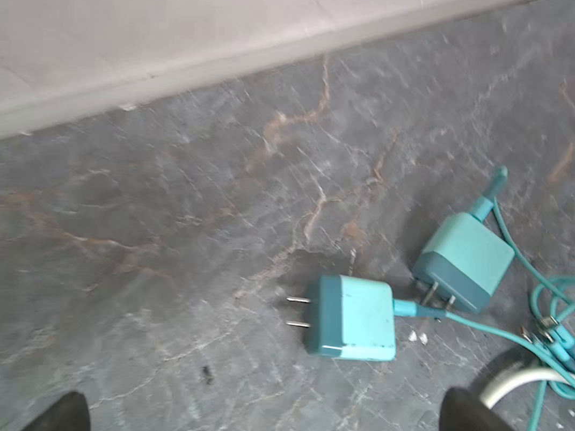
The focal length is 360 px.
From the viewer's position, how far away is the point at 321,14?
0.307 m

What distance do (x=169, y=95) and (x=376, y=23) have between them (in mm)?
203

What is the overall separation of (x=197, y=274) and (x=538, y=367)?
0.711 feet

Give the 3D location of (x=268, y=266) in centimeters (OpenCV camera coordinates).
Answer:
(-1.2, 2.9, 22.8)

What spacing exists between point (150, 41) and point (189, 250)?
0.466 ft

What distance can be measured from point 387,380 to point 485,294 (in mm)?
77

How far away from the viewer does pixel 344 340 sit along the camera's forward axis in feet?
0.641

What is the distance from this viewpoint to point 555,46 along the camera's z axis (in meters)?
0.379

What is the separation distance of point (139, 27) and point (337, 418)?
259 millimetres

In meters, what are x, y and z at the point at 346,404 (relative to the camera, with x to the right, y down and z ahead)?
(0.033, 0.101, 0.212)

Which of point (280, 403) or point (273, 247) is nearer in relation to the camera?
point (280, 403)

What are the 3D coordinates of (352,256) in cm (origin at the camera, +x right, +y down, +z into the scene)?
(4.3, 2.5, 24.5)

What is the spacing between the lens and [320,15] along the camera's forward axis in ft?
1.009

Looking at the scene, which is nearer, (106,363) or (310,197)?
(106,363)

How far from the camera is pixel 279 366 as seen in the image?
20.9 centimetres

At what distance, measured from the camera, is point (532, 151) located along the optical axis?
1.043ft

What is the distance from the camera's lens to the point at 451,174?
0.288m

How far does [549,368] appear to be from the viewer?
0.236 metres

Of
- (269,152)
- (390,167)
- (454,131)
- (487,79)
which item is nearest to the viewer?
(269,152)

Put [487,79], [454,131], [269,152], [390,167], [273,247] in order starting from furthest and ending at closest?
[487,79]
[454,131]
[390,167]
[269,152]
[273,247]

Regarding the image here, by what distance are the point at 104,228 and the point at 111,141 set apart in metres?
0.057

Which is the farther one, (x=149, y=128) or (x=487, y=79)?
(x=487, y=79)

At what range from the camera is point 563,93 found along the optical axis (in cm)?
35.5
